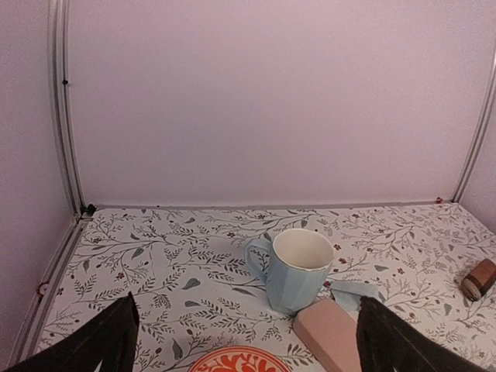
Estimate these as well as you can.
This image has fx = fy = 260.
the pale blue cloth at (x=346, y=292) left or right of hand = Right
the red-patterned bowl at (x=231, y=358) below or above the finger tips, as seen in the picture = Below
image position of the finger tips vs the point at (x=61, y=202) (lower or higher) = Lower
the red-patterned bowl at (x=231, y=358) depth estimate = 0.243m
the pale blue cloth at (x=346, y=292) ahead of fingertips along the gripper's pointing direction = 0.201m
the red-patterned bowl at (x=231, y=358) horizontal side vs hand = Left
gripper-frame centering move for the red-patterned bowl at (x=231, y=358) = 0.016m left / 0.190m down
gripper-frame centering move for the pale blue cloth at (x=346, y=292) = 0.159m right / 0.232m down
